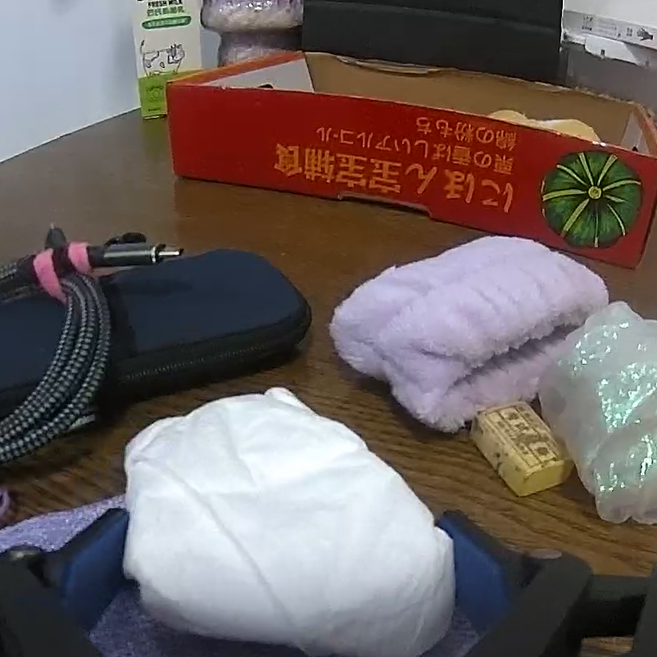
Question: Which would use up less space in a suitcase: the white bag at 273,528 or the small yellow block at 514,439?
Answer: the small yellow block

Question: Claim one: the small yellow block at 514,439 is longer than the white bag at 273,528. Claim two: the small yellow block at 514,439 is shorter than the white bag at 273,528. Which one can be accepted, claim two or claim one?
Answer: claim two

Question: Which half of the frame is the better place to drop a tool that must not touch the small yellow block at 514,439, right or left?
Answer: left

